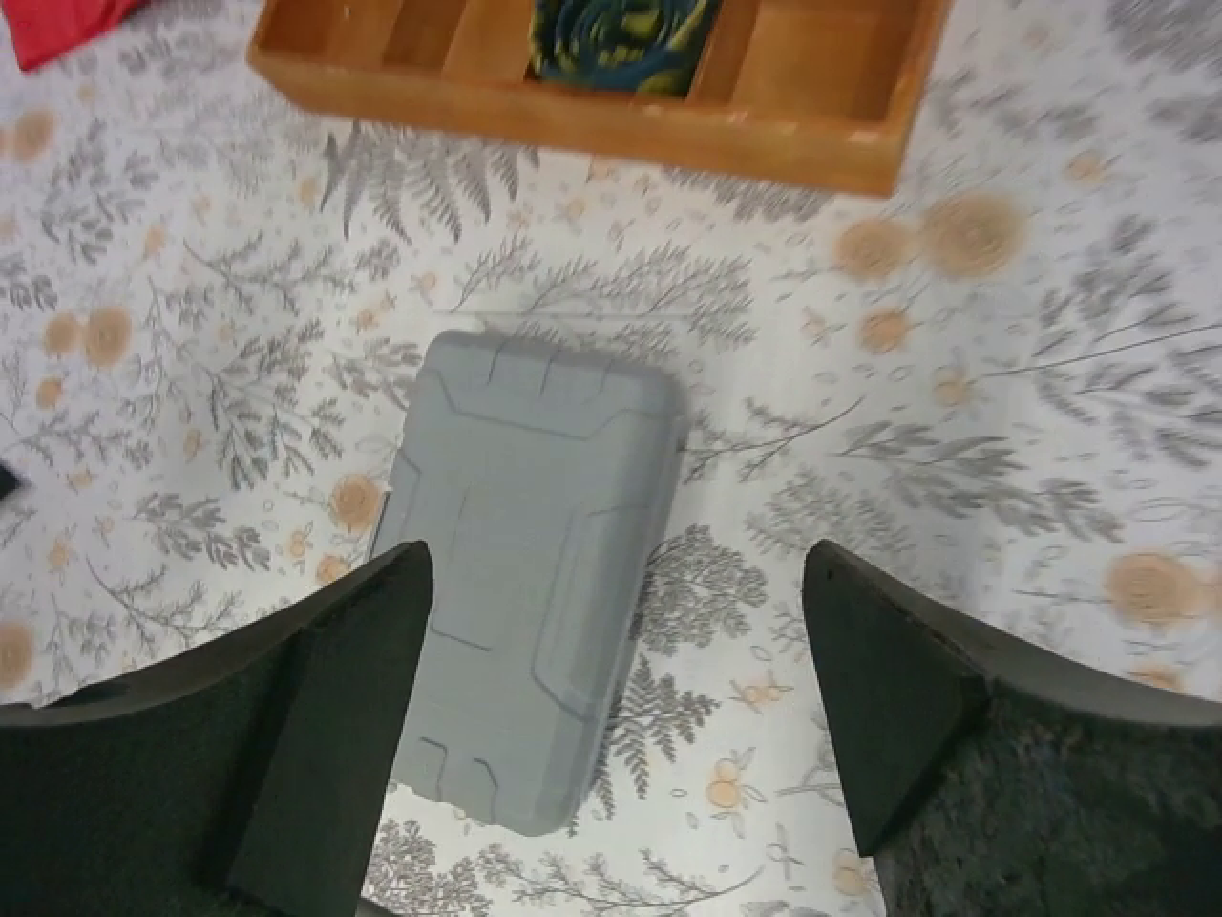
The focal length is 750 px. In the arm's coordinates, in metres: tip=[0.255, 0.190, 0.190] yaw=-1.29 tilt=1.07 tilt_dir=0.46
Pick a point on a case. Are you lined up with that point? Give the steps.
Case: pixel (537, 469)
Going straight down, the gripper lands at: (751, 580)
Error right in the picture ~ -0.078 m
Error up in the picture ~ 0.046 m
Picture right, in the arm's axes = (cos(yaw), sin(yaw)) = (cos(-1.29), sin(-1.29)) = (0.277, -0.961)
Picture up, in the arm's axes = (-sin(yaw), cos(yaw)) = (0.961, 0.277)
Move = error right * picture right + error up * picture up = -0.078 * (0.277, -0.961) + 0.046 * (0.961, 0.277) = (0.023, 0.088) m
Target = tip + move = (0.255, 0.190) + (0.023, 0.088) = (0.278, 0.278) m
Distance to move = sqrt(0.023**2 + 0.088**2) = 0.091 m
Lined up (within 0.02 m)? 0.091 >= 0.02, so no
